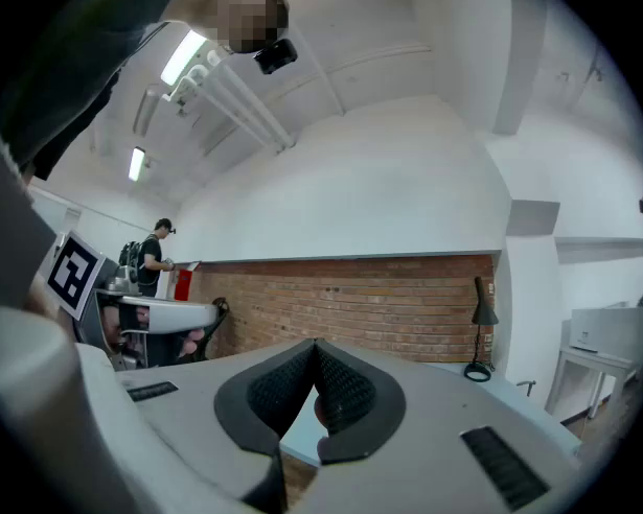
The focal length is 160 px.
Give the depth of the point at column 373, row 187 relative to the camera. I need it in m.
Approximately 1.049 m.
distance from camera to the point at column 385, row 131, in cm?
Its depth is about 111.7 cm.
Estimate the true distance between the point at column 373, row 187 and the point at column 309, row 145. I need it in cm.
My estimate is 92.1 cm.
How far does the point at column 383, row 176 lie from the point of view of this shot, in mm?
1037 mm.
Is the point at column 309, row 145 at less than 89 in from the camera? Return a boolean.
true
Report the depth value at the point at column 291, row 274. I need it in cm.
Close to 135.0 cm.
